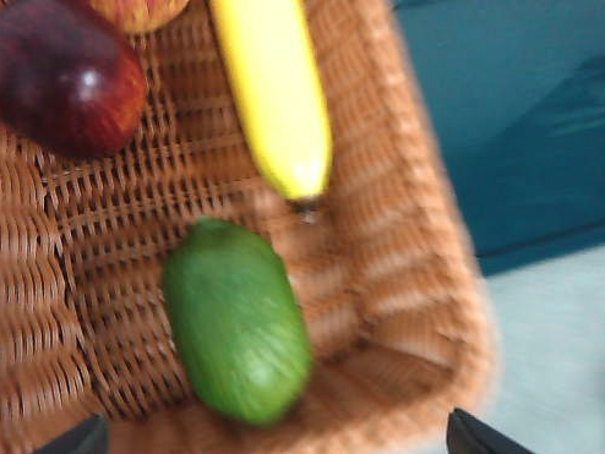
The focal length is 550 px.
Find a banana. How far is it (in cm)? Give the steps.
Location: (273, 92)
Endpoints: (239, 116), (324, 95)
Size in pixels = √((324 - 239)² + (116 - 95)²) = 88 px
Actual size ≈ 3.8 cm
Depth = focal length · actual size / size in pixels = 550 · 3.8 / 88 = 23.8 cm
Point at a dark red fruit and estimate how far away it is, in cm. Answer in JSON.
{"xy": [64, 76], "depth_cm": 20.5}
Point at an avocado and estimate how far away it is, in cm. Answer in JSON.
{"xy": [236, 321], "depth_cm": 20.5}
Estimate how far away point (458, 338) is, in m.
0.222
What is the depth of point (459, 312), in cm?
22.1
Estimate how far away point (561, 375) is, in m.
0.290
